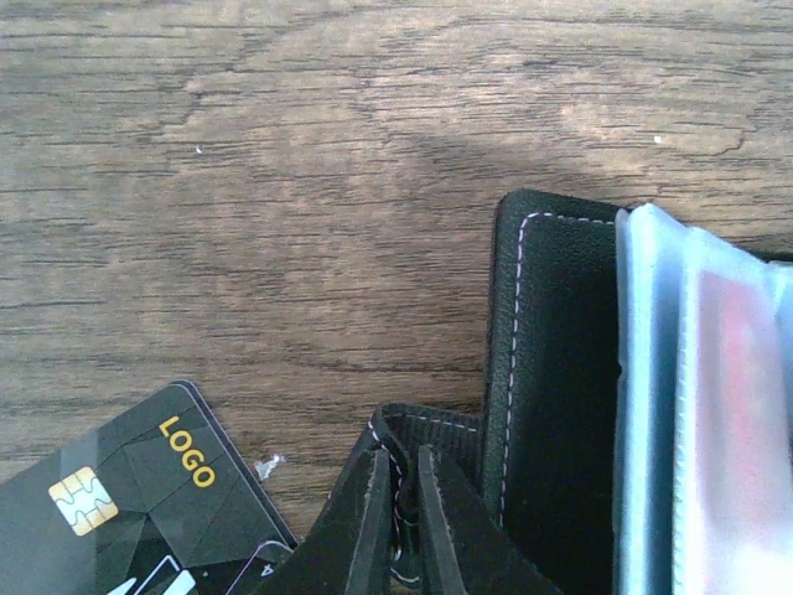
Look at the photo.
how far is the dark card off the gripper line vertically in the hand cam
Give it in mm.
4 mm down
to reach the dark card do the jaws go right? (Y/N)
N
